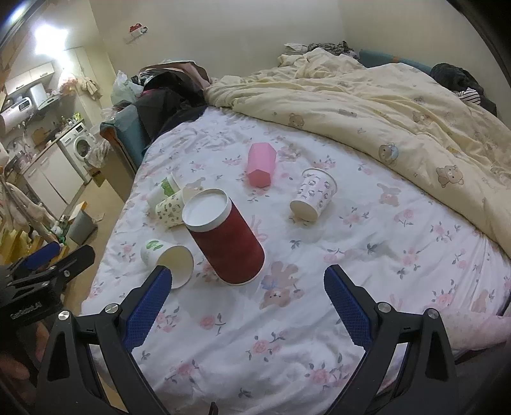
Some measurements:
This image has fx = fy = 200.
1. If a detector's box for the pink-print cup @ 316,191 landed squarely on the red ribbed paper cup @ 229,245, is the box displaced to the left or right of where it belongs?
Left
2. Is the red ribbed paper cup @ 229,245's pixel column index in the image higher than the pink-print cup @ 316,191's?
No
